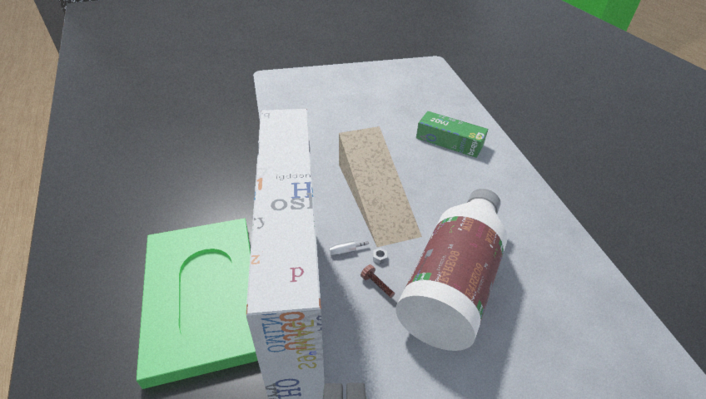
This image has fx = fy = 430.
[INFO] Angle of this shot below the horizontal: 44°
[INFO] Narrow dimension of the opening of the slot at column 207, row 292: 45 mm
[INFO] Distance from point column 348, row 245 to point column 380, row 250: 30 mm
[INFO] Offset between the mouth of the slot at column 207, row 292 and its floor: 4 mm
